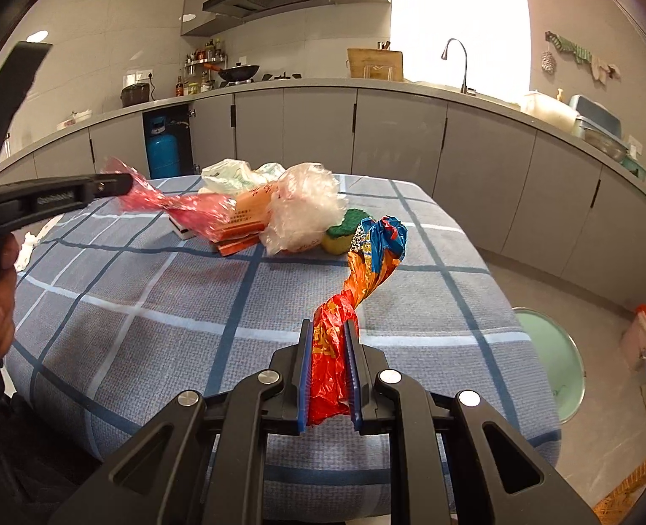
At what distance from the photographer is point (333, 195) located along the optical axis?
0.239m

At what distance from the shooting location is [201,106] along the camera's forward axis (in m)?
1.456

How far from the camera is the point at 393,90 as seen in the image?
0.956 meters

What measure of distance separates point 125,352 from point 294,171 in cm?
23.0

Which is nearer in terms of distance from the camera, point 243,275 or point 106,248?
point 243,275

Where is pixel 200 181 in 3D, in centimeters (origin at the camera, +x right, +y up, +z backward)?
(-26.8, 17.5, -50.5)

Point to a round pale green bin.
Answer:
[552, 358]

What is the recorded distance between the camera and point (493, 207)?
100.8 cm

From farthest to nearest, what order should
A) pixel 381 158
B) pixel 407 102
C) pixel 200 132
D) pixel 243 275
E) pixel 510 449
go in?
pixel 200 132 → pixel 381 158 → pixel 407 102 → pixel 243 275 → pixel 510 449

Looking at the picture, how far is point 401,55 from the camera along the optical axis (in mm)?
1136

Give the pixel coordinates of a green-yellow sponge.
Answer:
(345, 235)

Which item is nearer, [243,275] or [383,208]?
[243,275]

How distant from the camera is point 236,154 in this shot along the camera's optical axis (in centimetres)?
155.7

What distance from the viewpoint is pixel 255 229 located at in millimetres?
295

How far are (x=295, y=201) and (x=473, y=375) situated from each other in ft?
0.712

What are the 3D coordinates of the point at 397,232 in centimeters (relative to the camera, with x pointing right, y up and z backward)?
(4.8, 2.0, -16.5)

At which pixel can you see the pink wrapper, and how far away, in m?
(177, 206), 0.191 m

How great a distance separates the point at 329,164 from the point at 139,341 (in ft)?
4.230

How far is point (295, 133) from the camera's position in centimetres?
129.5

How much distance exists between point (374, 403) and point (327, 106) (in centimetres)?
135.0
